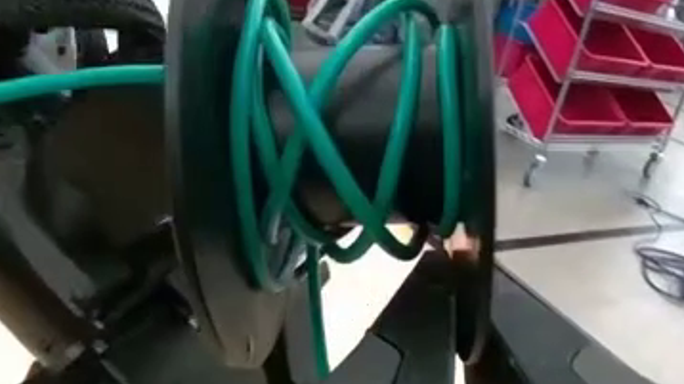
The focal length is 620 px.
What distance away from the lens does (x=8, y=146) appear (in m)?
0.16

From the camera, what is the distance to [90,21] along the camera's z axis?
151 mm

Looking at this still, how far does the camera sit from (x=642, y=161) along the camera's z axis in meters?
3.92

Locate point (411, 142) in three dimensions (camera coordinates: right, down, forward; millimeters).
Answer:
(12, -9, 107)

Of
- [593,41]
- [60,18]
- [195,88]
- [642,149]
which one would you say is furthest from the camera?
[642,149]

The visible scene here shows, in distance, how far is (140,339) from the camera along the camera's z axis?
0.15 metres

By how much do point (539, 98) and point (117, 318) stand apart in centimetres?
314.9

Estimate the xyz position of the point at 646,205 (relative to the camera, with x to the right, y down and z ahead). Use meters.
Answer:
(1.651, 0.072, 3.194)

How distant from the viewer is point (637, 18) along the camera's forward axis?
9.672ft

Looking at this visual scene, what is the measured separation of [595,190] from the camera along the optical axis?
10.585 feet

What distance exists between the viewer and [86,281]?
152 mm

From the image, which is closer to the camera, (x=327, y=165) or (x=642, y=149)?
(x=327, y=165)

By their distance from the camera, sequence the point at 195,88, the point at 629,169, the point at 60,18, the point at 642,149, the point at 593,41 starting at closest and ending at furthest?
1. the point at 195,88
2. the point at 60,18
3. the point at 593,41
4. the point at 629,169
5. the point at 642,149

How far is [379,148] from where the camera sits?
0.358 feet

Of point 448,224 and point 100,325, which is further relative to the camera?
point 100,325

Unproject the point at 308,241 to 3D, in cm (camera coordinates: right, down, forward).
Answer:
(-0.6, 0.9, 11.8)

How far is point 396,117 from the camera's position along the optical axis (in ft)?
0.34

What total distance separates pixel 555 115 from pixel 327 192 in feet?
10.12

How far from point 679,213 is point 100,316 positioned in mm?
3545

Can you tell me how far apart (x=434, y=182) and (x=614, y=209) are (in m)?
3.22

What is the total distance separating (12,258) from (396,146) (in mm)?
105
